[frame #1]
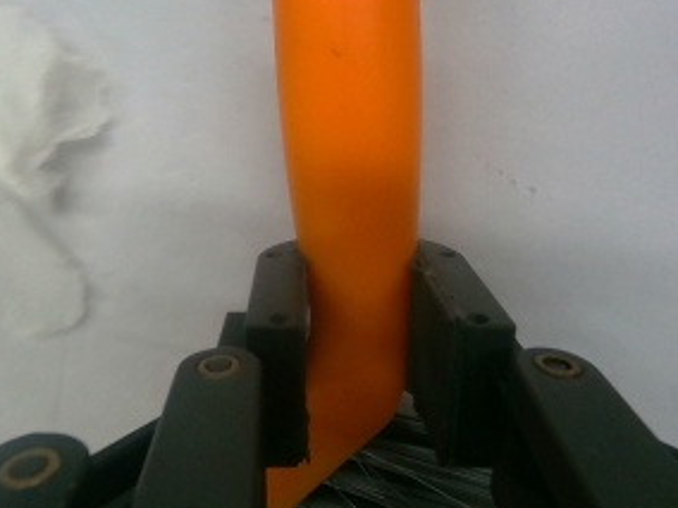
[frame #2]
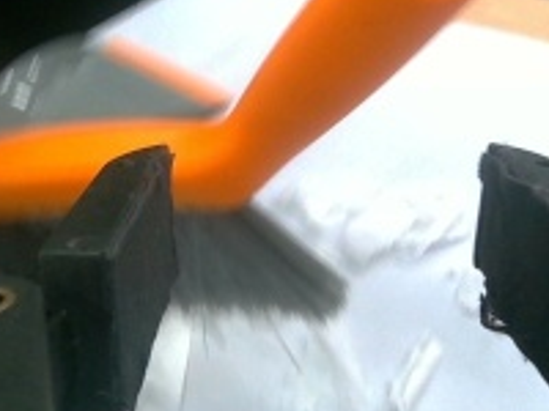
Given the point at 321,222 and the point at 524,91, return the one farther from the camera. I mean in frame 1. the point at 524,91
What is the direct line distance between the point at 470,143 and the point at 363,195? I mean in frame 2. approximately 76 mm
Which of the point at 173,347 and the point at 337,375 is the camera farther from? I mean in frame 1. the point at 173,347
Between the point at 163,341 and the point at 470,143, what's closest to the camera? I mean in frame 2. the point at 163,341
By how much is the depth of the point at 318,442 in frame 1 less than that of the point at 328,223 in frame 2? 239 mm
